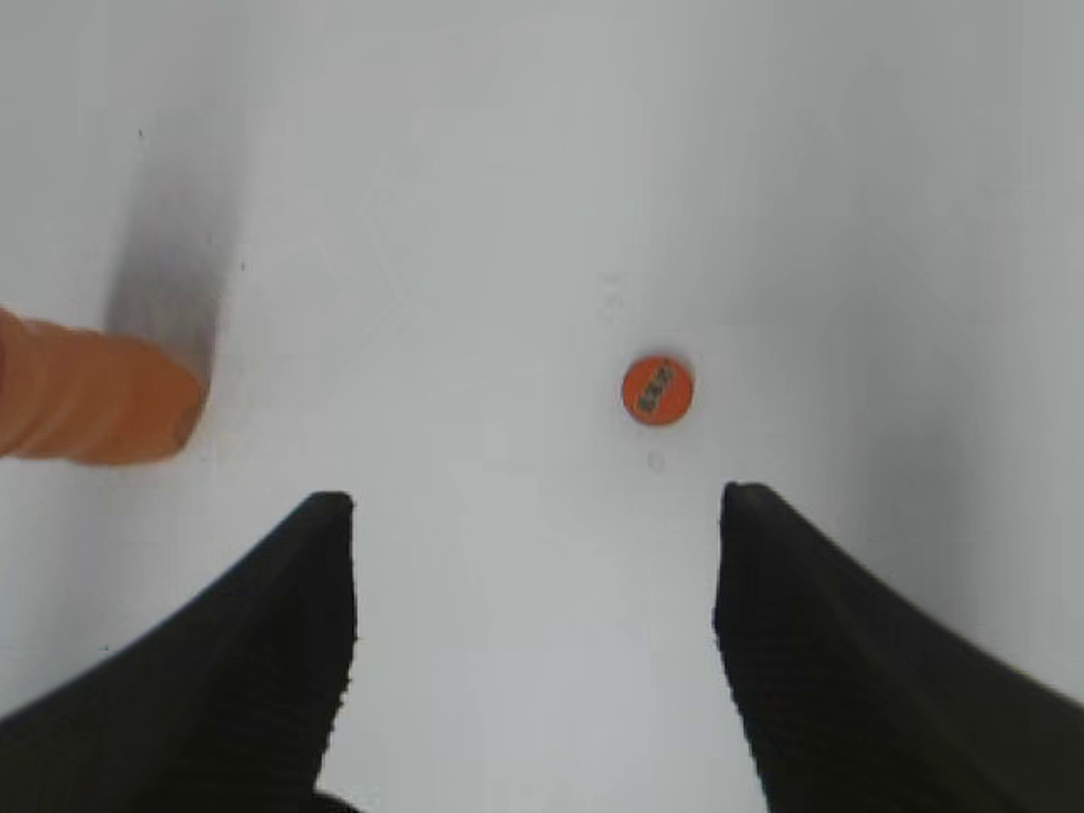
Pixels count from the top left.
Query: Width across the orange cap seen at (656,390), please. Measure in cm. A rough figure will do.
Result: 3 centimetres
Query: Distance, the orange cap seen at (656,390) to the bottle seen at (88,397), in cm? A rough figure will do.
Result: 22 centimetres
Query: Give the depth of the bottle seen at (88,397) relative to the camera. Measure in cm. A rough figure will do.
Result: 32 centimetres
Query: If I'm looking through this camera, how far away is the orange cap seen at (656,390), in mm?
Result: 349 millimetres
